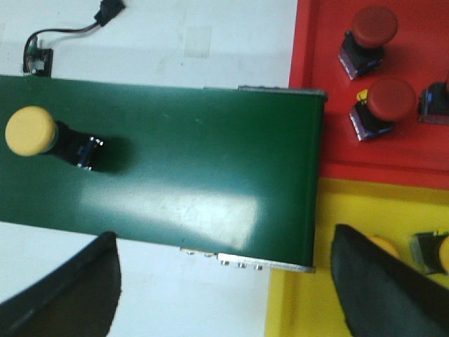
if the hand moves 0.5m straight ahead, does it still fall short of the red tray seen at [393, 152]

No

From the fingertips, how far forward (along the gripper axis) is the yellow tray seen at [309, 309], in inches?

About 6.6in

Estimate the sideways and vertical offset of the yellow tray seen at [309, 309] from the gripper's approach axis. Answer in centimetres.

7.9cm to the right; 18.1cm down

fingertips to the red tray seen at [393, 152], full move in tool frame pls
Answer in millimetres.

167mm to the right; 43mm down; 232mm forward

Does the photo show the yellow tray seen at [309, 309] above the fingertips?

No

